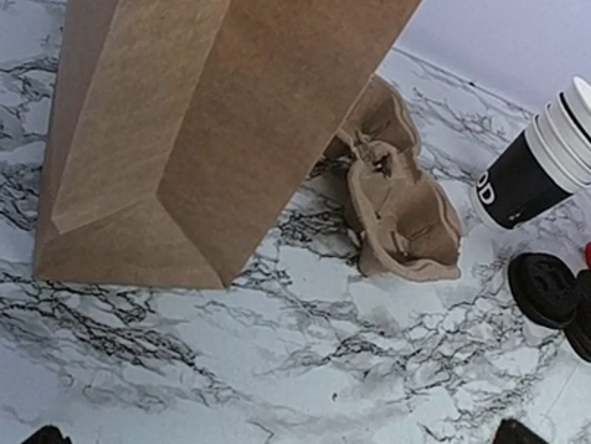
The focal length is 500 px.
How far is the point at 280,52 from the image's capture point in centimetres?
17.5

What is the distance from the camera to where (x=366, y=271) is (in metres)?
0.362

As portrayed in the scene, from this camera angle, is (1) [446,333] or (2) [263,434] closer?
(2) [263,434]

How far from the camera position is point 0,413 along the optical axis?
20.0cm

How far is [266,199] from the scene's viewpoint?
23.1 cm

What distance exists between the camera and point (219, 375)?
0.272 m

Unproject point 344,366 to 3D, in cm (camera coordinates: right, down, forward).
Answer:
(3.3, 9.5, 31.7)

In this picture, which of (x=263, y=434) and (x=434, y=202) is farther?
(x=434, y=202)

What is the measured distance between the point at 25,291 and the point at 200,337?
0.103 meters

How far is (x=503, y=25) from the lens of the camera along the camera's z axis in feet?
2.065

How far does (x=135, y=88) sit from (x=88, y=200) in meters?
0.069

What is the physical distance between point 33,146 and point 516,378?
0.421 m

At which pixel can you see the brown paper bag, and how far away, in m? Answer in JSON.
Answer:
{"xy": [237, 43], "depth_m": 0.180}

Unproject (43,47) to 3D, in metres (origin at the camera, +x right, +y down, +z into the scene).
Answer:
(-0.193, -0.132, 0.330)

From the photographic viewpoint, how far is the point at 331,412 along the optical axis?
0.962ft

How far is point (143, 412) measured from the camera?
239 mm

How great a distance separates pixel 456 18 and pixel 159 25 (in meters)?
0.579

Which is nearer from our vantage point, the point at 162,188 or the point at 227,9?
the point at 227,9
